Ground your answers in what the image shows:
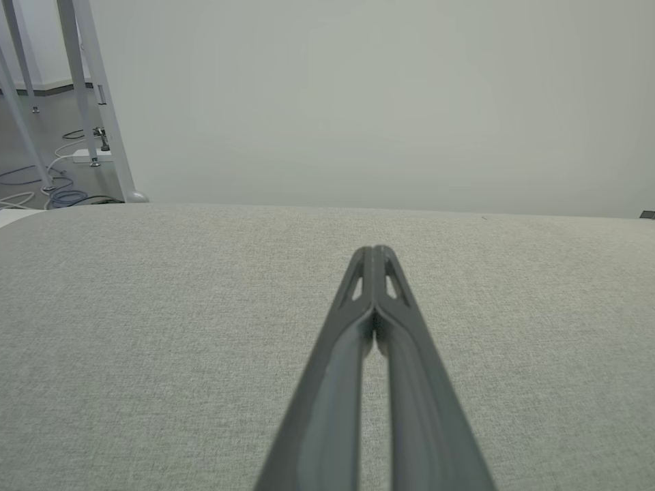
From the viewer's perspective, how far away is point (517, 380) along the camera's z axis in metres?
0.231

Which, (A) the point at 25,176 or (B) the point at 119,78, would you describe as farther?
(A) the point at 25,176

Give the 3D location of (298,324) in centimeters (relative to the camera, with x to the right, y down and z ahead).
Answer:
(-2.2, 6.3, 27.3)

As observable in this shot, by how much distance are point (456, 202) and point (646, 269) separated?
37.4cm

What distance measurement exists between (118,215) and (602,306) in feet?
1.799

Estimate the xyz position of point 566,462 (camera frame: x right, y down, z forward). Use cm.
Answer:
(14.6, 13.4, 18.9)

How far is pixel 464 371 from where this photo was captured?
236 mm

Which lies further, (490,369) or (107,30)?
(107,30)

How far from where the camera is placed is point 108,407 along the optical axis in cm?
21.8

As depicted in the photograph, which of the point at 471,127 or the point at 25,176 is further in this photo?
the point at 25,176

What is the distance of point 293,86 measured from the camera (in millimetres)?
586

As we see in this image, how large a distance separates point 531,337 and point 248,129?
0.573 metres

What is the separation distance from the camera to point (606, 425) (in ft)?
0.670

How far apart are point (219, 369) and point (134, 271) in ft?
0.491

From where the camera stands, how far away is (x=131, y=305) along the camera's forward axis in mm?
291

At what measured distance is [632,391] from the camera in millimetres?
222

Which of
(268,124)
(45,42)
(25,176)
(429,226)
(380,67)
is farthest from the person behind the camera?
(45,42)

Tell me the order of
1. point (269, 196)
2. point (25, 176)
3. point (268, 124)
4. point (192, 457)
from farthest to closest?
point (25, 176)
point (269, 196)
point (268, 124)
point (192, 457)

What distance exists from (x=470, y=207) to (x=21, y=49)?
9.281 feet

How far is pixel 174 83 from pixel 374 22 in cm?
36.3

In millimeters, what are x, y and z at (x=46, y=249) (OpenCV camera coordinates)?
(-289, 4, 362)

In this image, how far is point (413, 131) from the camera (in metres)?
0.614

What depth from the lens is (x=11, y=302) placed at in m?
0.294
